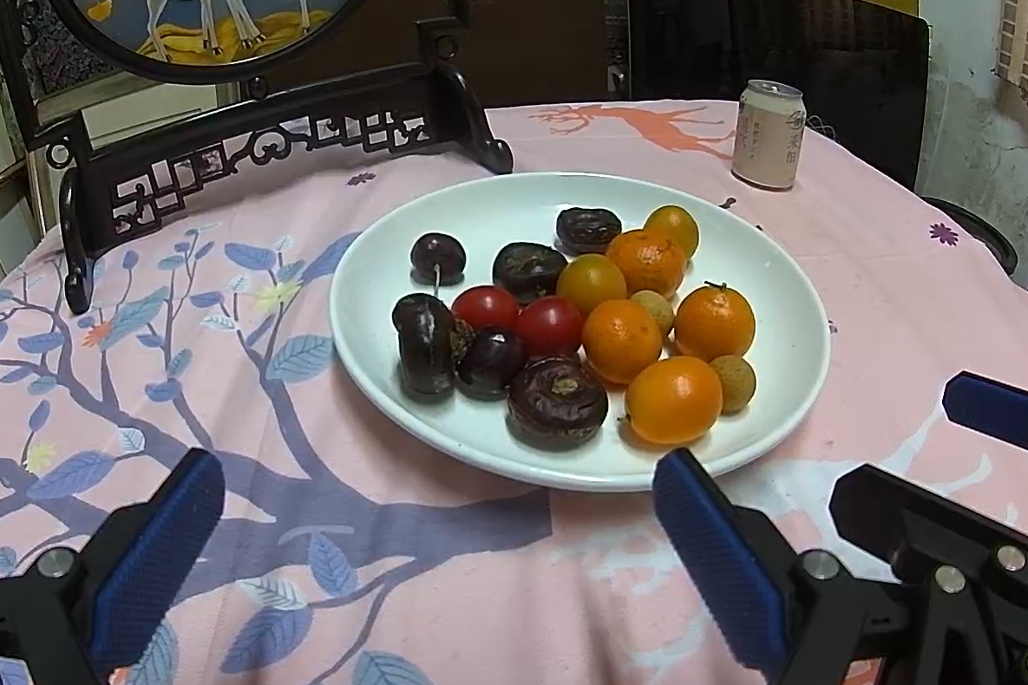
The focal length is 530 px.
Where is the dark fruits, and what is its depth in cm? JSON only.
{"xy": [556, 402], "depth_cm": 20.2}
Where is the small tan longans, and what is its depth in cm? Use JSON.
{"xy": [732, 372], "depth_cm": 20.1}
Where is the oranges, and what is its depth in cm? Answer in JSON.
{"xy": [673, 401], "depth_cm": 18.6}
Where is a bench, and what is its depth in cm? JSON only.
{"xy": [350, 617], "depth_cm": 15.9}
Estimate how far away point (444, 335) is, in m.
0.213
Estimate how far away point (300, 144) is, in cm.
45.2
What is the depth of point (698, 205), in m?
0.319
